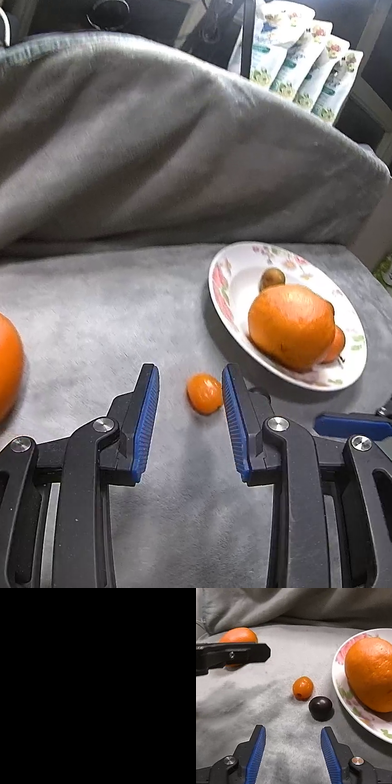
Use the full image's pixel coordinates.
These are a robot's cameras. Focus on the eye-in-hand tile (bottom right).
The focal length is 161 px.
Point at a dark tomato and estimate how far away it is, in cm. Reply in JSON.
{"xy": [320, 707], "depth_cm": 16.0}
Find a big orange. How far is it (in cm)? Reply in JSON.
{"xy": [376, 674], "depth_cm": 11.4}
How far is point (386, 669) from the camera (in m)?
0.110
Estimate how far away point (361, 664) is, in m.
0.123
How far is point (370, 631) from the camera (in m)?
0.203
